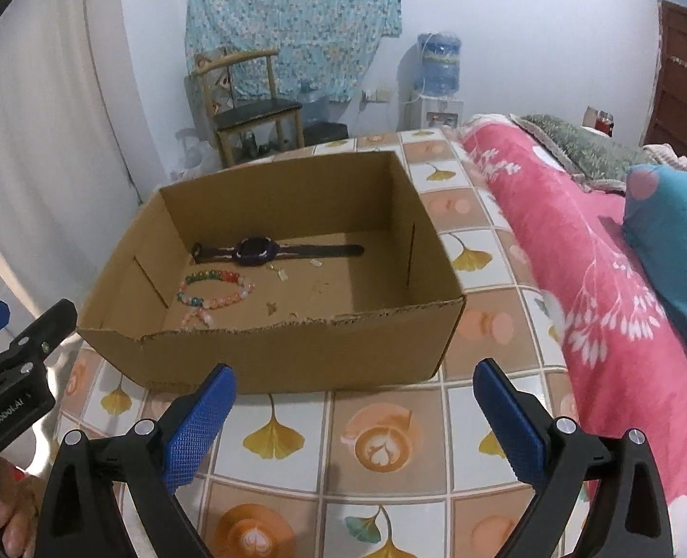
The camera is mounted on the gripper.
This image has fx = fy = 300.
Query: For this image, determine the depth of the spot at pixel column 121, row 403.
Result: About 23.1 cm.
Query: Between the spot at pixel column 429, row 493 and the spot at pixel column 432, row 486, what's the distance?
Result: About 0.6 cm.
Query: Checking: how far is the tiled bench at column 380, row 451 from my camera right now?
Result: About 20.1 cm.
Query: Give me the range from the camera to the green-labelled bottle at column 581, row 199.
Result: I can't tell, because I don't see any green-labelled bottle.
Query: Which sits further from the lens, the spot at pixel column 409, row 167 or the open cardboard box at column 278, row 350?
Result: The spot at pixel column 409, row 167.
